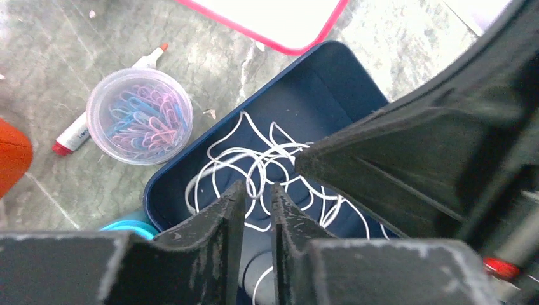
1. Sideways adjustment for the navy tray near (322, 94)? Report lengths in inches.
Right by 2.2 in.
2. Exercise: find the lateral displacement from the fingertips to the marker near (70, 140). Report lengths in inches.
Left by 5.2 in.
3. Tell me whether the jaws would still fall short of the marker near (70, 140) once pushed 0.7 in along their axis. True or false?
True.
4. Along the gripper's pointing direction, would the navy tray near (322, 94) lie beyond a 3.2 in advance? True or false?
True.
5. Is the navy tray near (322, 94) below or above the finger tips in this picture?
Above.
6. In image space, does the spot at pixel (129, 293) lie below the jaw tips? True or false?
True.
